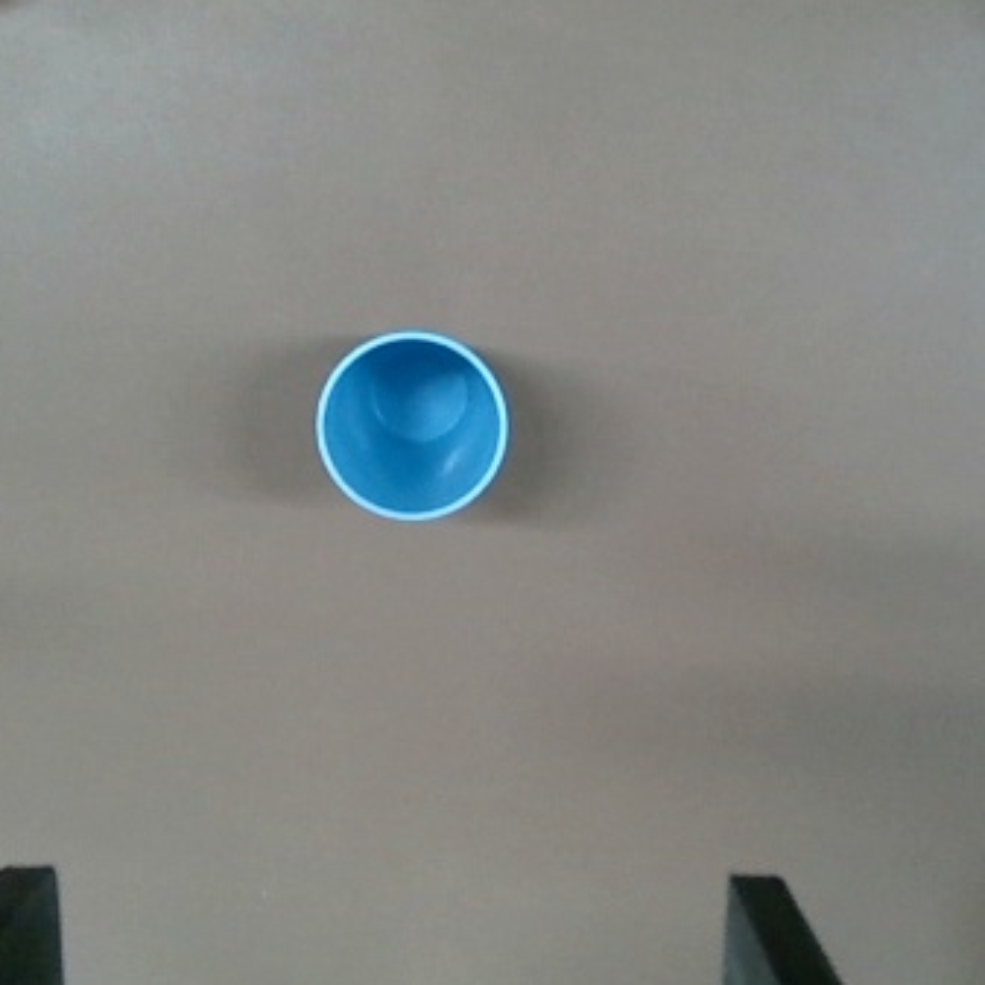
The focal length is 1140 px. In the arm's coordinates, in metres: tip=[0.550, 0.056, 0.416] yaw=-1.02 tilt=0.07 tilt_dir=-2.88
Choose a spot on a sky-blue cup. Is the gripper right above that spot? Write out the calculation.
Sky-blue cup: pixel (416, 413)
Where the gripper would land: (460, 485)
Offset right in the picture ≈ -0.024 m
Offset up in the picture ≈ 0.020 m
Picture right, in the arm's axes = (cos(yaw), sin(yaw)) = (cos(-1.02), sin(-1.02)) = (0.523, -0.852)
Picture up, in the arm's axes = (-sin(yaw), cos(yaw)) = (0.852, 0.523)
Move = offset right * picture right + offset up * picture up = -0.024 * (0.523, -0.852) + 0.020 * (0.852, 0.523) = (0.004, 0.031) m
Target = tip + move = (0.550, 0.056) + (0.004, 0.031) = (0.554, 0.087) m
Length of the move = sqrt(0.004^2 + 0.031^2) = 0.031 m
Lined up (within 0.02 m)? 0.031 >= 0.02, so no
